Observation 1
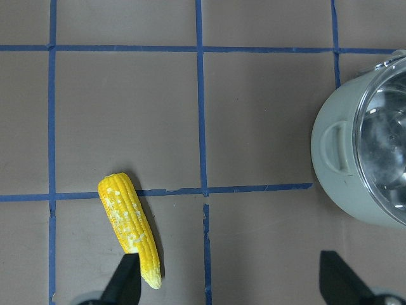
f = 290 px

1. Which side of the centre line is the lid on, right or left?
right
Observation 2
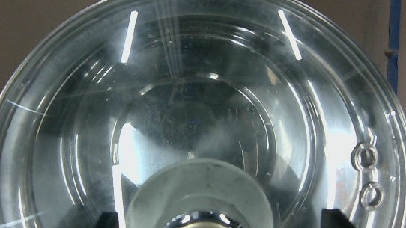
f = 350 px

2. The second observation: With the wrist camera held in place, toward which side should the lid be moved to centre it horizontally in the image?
left
